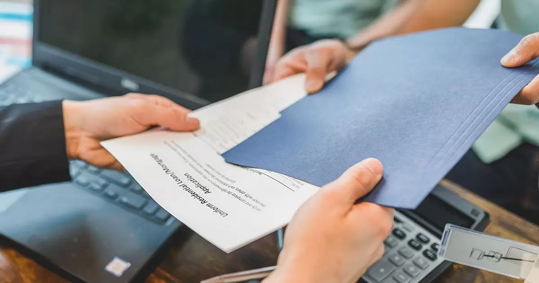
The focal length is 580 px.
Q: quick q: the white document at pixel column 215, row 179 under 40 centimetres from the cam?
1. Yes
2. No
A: 2. No
